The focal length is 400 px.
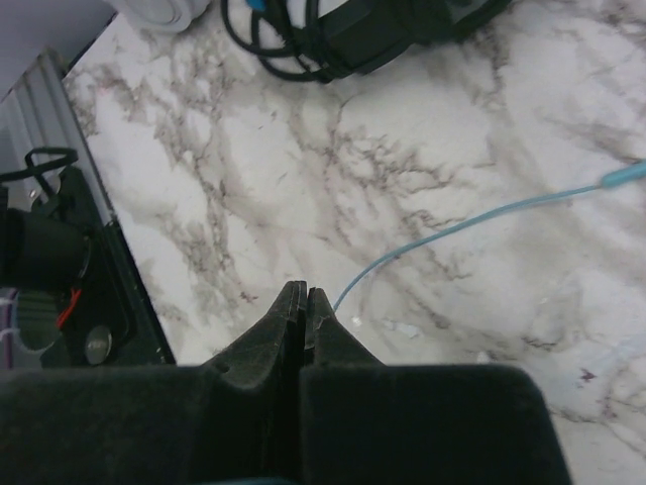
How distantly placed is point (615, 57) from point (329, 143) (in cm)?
16.8

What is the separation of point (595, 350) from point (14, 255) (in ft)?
1.230

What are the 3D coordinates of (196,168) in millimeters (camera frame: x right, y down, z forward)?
(-107, -63, 324)

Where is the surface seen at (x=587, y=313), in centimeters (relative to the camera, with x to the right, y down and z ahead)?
(12.7, 3.3, 19.0)

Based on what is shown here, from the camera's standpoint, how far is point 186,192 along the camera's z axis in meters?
0.323

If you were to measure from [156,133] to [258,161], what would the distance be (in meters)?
0.123

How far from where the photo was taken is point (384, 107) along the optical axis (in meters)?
0.262

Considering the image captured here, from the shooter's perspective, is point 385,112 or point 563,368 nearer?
point 563,368

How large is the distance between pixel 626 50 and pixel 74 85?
0.498 m

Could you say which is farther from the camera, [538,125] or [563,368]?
[538,125]

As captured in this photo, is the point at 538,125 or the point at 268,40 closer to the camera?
the point at 538,125

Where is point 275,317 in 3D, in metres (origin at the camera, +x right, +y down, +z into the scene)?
(-0.014, 0.020, 0.109)

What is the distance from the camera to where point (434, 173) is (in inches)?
9.37

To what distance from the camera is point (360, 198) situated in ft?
0.836

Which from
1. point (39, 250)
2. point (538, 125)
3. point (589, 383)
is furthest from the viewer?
point (39, 250)

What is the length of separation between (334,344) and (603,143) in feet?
0.643

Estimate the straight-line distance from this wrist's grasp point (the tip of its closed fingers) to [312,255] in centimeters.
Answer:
11.3

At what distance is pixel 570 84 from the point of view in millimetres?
215

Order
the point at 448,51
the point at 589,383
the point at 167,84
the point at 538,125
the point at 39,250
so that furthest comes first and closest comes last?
the point at 167,84
the point at 39,250
the point at 448,51
the point at 538,125
the point at 589,383

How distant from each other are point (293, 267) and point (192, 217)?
104mm

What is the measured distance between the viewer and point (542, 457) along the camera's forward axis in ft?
0.096

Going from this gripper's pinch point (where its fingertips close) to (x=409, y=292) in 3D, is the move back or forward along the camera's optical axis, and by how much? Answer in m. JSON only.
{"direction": "forward", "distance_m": 0.080}

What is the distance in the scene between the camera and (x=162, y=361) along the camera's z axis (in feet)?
0.973

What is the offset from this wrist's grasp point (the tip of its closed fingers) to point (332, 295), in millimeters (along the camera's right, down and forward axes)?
(10, 12, 100)

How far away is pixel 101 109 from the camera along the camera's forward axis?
40.0 centimetres

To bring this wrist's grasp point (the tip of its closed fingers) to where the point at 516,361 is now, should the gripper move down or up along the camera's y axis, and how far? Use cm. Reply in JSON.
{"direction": "down", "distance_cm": 3.9}

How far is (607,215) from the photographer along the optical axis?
195 millimetres
